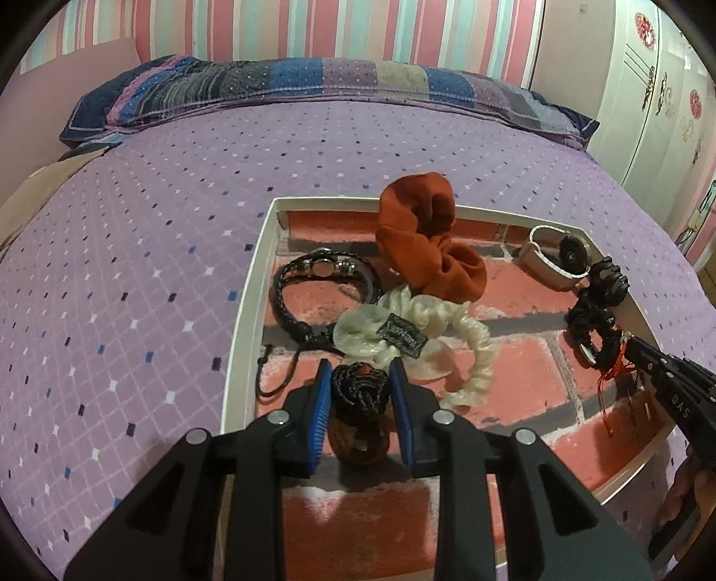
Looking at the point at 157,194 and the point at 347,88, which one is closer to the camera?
the point at 157,194

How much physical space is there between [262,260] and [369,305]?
0.238 ft

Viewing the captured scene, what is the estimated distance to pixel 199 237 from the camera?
0.215 meters

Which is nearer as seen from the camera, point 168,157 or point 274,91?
point 168,157

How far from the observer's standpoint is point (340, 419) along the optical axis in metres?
0.112

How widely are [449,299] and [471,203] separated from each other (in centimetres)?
18.1

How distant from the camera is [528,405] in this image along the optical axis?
0.444 ft

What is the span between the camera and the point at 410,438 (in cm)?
7.1

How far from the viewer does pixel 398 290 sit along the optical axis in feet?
0.523

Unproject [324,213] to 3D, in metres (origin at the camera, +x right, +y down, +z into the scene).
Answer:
(-0.027, -0.062, 0.208)

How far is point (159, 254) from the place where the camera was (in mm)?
199

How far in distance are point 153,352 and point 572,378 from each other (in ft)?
0.946

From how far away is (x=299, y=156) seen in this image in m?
0.332

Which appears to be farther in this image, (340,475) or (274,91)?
(274,91)

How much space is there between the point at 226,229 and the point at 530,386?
0.268m

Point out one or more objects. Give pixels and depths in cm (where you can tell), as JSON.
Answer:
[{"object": "black scrunchie", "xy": [590, 322], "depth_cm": 16.5}, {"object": "black braided bracelet", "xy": [313, 285]}, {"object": "rust scrunchie", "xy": [424, 250], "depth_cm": 15.4}, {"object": "wardrobe", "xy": [649, 112]}, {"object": "white-rimmed tray", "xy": [251, 285], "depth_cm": 14.2}, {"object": "cream scrunchie", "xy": [442, 324], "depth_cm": 14.1}]

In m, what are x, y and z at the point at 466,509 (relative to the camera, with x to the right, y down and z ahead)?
(0.023, 0.045, 0.041)

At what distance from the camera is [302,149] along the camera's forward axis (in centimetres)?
35.4
